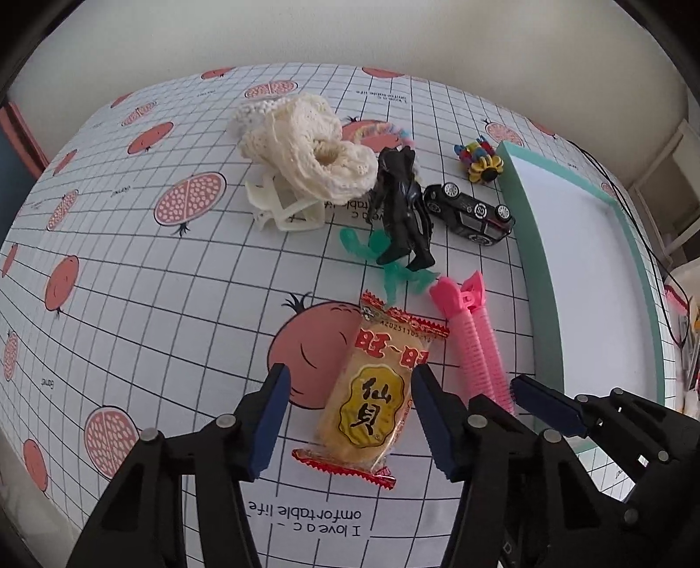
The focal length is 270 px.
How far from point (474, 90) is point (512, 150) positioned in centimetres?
26.1

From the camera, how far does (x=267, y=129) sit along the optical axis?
148 mm

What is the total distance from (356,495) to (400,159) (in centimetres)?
22.5

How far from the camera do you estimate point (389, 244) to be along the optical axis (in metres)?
0.17

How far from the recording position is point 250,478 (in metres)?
0.06

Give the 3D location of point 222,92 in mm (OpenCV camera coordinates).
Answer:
(-183, -284, 288)

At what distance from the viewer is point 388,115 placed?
0.27 metres

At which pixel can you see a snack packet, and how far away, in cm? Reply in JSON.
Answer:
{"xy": [371, 394], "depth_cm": 12.1}

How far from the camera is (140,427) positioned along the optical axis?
0.12 meters

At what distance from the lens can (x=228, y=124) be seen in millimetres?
221

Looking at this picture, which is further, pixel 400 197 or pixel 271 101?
pixel 271 101

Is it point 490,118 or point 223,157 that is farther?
point 490,118

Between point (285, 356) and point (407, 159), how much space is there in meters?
0.16

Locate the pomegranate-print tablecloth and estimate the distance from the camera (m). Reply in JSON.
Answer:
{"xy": [130, 271], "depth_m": 0.166}

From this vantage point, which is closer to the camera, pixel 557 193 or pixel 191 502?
pixel 191 502

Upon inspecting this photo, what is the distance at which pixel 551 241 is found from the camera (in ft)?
0.67

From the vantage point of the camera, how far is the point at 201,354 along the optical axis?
0.480ft

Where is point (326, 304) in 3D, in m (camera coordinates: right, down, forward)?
(-0.015, 0.013, 0.166)

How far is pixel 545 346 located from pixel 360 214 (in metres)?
0.17
